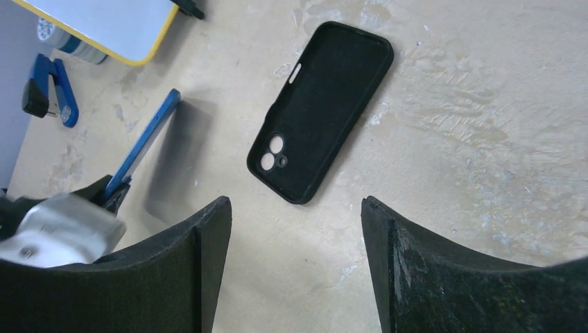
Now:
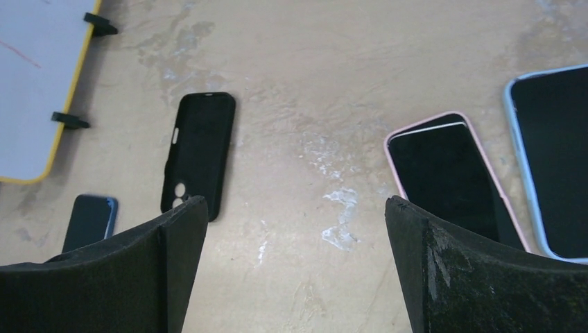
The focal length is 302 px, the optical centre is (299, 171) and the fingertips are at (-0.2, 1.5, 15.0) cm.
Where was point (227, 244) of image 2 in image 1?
[307, 240]
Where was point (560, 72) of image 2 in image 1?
out of view
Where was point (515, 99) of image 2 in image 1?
out of view
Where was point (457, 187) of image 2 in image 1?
out of view
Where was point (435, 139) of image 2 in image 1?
out of view
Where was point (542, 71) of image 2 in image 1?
out of view
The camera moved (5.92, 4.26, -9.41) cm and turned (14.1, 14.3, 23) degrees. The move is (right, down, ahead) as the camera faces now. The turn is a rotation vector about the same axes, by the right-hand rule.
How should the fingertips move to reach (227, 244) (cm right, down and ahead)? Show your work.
In image 1: (307, 240)
Lens distortion: small
With the camera's turn undone = (307, 240) rotated by (-14.1, -14.3, -23) degrees = (275, 330)
Disparity in y = 330 − 244 = 86 px
Pixels from centre = 330 − 171 = 159 px
Depth = (focal length × move down − pixels from centre × move ahead) / disparity = (302 × 4.26 − 159 × (-9.41)) / 86 = (1286.52 − (-1496.19)) / 86 = 2782.71 / 86 = 32.4 cm
Right of the camera = (x − centre x) × depth / focal length = (227 − 299) × 32.4 / 302 = -7.7 cm
Down from the camera = (y − centre y) × depth / focal length = (244 − 171) × 32.4 / 302 = 7.8 cm
Offset = (right, down, depth) − fingertips = (-7.7, 7.8, 32.4) − (-0.2, 1.5, 15.0) = (-7.5, 6.3, 17.4) cm
Between the fingers? no
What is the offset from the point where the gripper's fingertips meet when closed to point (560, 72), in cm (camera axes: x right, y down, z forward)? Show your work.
In image 1: out of view, so can't triangulate
Depth ≈ 24.1 cm
Right of the camera ≈ 21.1 cm
Down from the camera ≈ -8.0 cm
Offset = (right, down, depth) − fingertips = (21.1, -8.0, 24.1) − (-0.2, 1.5, 15.0) = (21.3, -9.5, 9.1) cm
Between the fingers? no
